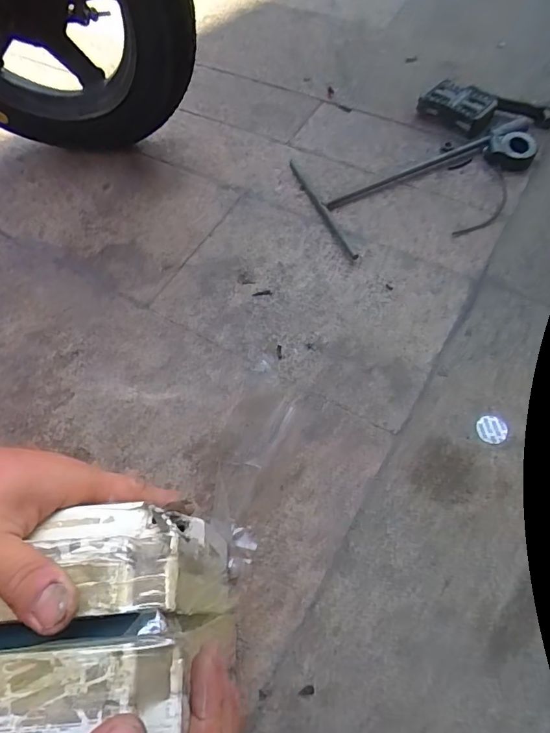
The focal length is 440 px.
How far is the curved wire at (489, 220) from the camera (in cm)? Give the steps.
Opposite edges: (501, 171), (455, 238)
Physical span: about 9.8 cm
Span in the image = sqrt((501 - 455)^2 + (238 - 171)^2) = 81 px
Distance = focal length * physical span / span in the image = 440 * 9.8 / 81 = 53.2 cm
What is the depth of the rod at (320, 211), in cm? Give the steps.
Opposite edges: (289, 161), (355, 261)
Physical span: about 14.9 cm
Span in the image = sqrt((355 - 289)^2 + (261 - 161)^2) = 120 px
Distance = focal length * physical span / span in the image = 440 * 14.9 / 120 = 54.6 cm
